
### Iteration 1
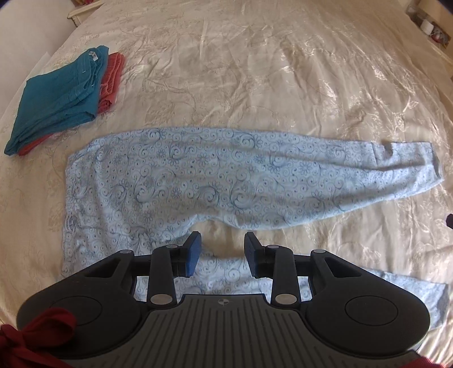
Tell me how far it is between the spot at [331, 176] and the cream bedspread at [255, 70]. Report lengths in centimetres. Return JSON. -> {"result_cm": 26.3}
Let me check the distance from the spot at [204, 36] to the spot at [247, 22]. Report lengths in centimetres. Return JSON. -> {"result_cm": 14.4}
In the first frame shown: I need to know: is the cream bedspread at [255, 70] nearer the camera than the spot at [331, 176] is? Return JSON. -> {"result": false}
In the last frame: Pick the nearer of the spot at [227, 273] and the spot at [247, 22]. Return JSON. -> {"result": "spot at [227, 273]"}

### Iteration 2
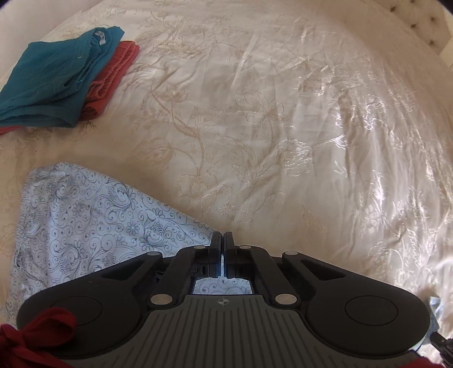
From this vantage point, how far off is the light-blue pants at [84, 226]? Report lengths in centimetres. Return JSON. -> {"result_cm": 22.6}
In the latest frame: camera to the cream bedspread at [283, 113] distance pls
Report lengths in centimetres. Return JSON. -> {"result_cm": 31.6}
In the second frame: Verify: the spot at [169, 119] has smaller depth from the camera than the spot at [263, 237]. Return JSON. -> {"result": false}
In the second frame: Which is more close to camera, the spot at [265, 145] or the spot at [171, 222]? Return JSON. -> {"result": "spot at [171, 222]"}
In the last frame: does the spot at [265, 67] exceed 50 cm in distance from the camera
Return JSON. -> {"result": false}
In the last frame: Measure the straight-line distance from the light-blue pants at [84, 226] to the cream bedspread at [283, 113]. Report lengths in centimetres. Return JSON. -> {"result_cm": 33.5}
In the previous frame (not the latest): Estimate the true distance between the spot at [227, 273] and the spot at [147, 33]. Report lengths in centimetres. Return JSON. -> {"result_cm": 64.3}
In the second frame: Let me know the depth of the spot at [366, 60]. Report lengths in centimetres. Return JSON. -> {"result_cm": 44.4}
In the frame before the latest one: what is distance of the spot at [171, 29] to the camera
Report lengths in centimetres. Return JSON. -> {"result_cm": 45.4}
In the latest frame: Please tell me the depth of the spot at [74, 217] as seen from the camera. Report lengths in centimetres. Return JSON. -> {"result_cm": 22.9}
